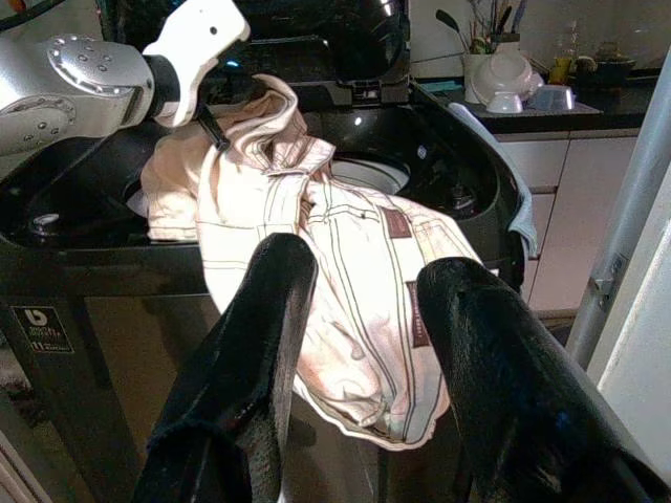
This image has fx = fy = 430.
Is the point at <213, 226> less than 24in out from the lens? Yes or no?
yes

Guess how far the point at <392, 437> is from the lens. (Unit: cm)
Looks like 31.9cm.

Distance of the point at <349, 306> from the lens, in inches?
Somewhere near 13.2in.

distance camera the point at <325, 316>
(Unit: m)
Estimated at 0.332m.

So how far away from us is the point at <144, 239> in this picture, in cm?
Approximately 39.6cm.

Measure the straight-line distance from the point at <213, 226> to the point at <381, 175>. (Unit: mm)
My estimate is 384mm.

